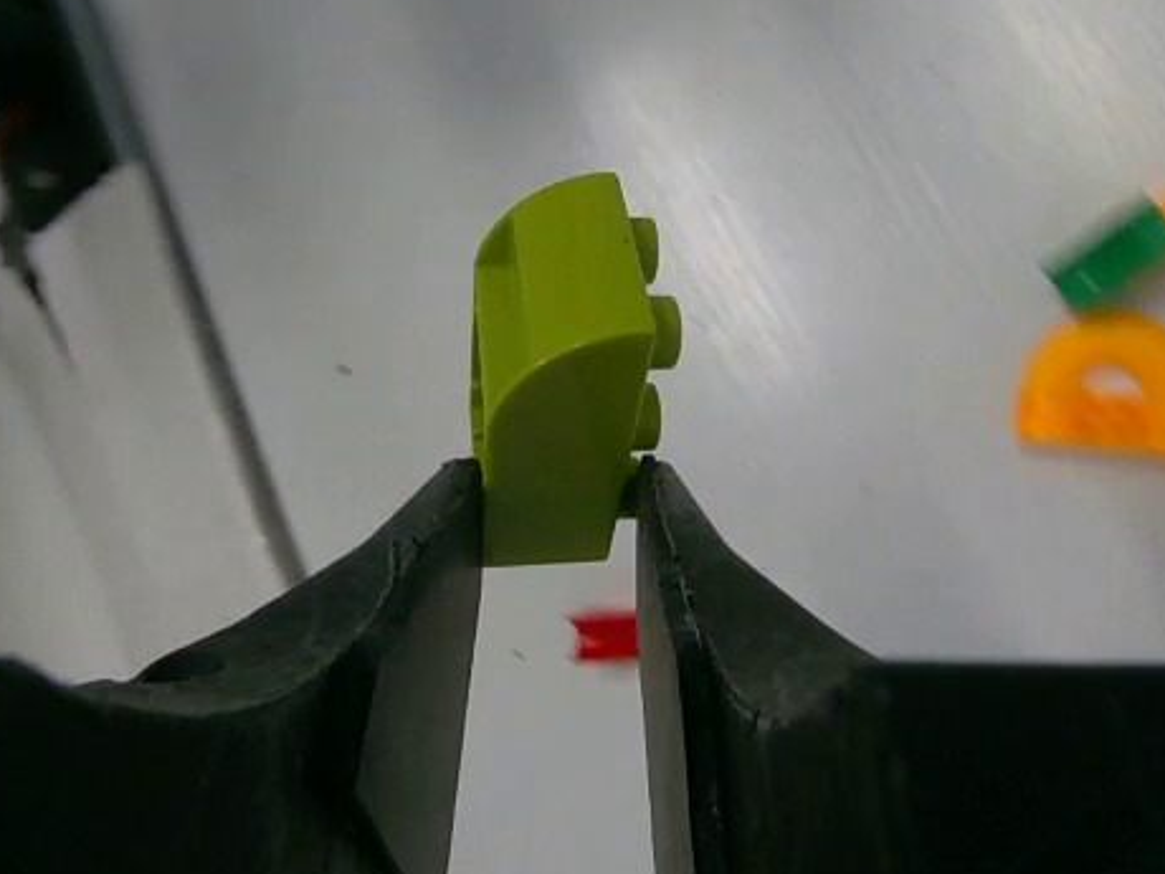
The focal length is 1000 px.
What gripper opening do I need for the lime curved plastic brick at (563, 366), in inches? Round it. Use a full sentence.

The estimated width of the lime curved plastic brick at (563, 366) is 1 in.

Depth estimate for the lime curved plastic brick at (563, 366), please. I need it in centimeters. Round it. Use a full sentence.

In this image, the depth of the lime curved plastic brick at (563, 366) is roughly 12 cm.

